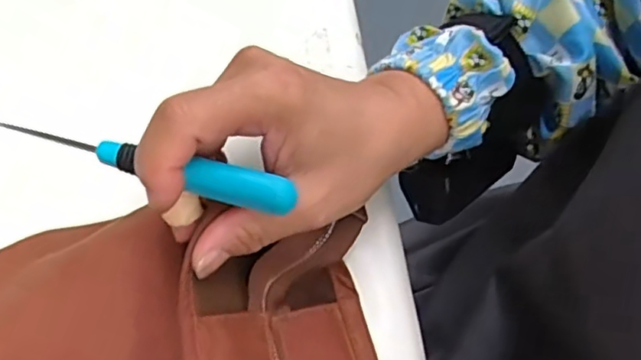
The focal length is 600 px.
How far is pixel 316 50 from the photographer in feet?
1.107

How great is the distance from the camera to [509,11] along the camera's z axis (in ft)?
0.951

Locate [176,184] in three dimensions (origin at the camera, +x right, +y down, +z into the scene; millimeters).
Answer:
(-50, 2, 211)

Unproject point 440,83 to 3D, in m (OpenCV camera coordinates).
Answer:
(0.052, -0.042, 0.260)

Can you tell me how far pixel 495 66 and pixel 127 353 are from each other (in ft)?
0.643

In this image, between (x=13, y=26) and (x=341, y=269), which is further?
(x=13, y=26)

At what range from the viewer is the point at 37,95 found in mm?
377

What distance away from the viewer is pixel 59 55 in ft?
1.247

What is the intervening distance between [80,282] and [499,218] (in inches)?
10.30

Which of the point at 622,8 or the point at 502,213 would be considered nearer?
the point at 622,8

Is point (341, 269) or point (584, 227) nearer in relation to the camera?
point (584, 227)

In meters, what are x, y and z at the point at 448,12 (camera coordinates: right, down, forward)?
(0.069, -0.091, 0.326)

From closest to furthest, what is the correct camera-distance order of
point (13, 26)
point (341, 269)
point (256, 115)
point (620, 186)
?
point (256, 115), point (620, 186), point (341, 269), point (13, 26)

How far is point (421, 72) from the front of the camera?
0.265m

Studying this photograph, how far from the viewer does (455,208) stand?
1.080 feet

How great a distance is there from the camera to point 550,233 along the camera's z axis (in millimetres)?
274

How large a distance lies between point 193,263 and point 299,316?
63mm

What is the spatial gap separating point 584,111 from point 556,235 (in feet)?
0.203

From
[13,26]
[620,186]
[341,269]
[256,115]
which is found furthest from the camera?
[13,26]

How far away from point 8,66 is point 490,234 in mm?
320

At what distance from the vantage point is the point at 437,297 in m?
0.399

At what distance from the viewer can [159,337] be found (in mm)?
244

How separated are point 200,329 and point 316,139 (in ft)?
0.278
